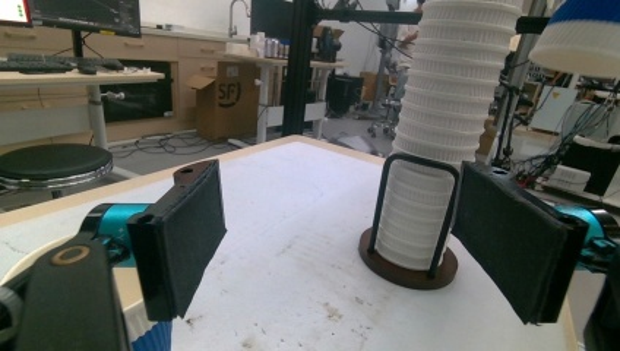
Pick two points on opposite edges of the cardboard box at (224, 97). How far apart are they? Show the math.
True size ~ 60.5 cm
Endpoints: (220, 62), (230, 137)
Size in the image = sqrt((230 - 220)**2 + (137 - 62)**2) = 76 px
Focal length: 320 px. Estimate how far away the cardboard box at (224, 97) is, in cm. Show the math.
Distance = focal length * true size / size in the image = 320 * 60.5 / 76 = 254.7 cm
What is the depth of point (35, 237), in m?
0.323
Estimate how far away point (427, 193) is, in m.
0.291
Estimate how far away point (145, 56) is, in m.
2.377
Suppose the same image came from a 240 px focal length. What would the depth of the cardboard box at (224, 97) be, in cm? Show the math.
Distance = focal length * true size / size in the image = 240 * 60.5 / 76 = 191.1 cm
